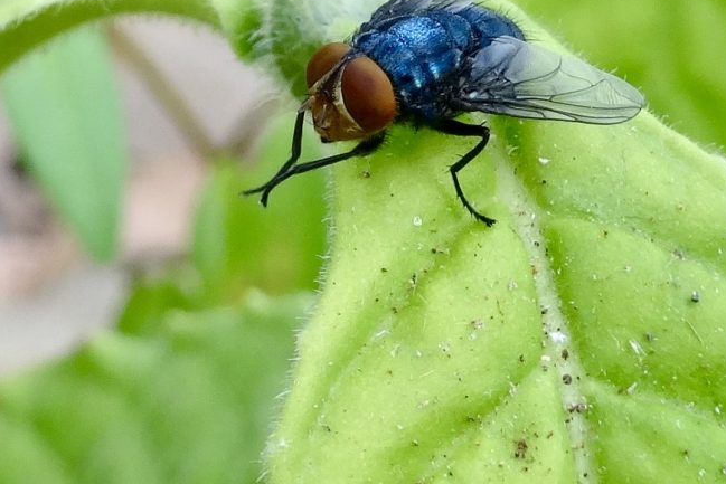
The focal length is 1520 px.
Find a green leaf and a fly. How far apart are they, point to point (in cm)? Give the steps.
Green leaf: pixel (576, 323), depth: about 4.1 cm
Fly: pixel (443, 76), depth: about 5.2 cm
Difference across the image: about 0.8 cm
Depth difference = 5.2 - 4.1 = 1.1 cm
Total distance = sqrt(difference across the image^2 + depth difference^2) = sqrt(0.8^2 + 1.1^2) = 1.4 cm
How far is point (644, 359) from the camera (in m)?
0.04
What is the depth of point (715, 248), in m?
0.04
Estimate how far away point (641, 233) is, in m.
0.04
